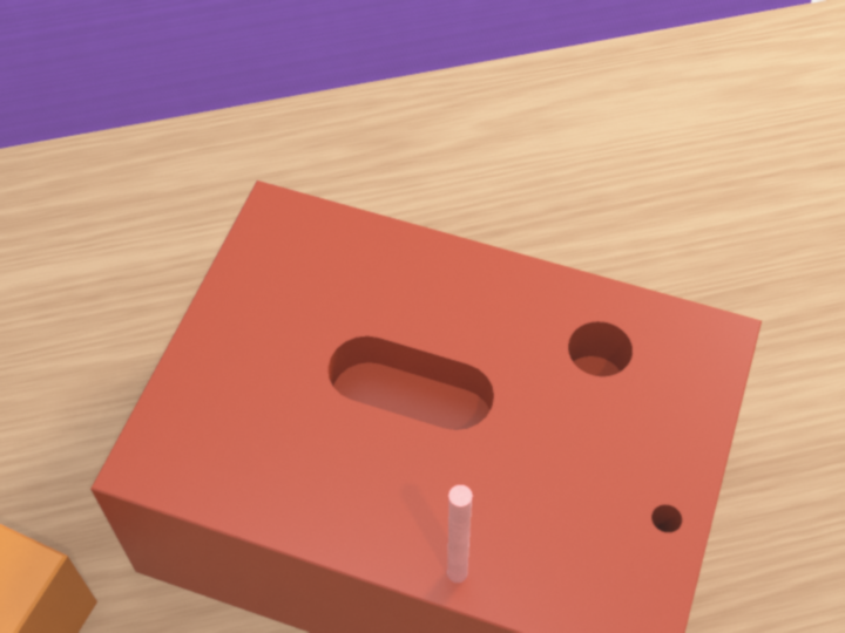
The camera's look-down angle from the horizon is 57°.
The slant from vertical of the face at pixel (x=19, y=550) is 90°.
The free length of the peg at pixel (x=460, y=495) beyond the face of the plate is 2 inches.
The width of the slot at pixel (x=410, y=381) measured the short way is 1 inch.
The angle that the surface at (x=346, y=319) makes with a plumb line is 90°.
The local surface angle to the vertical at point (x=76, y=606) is 0°.
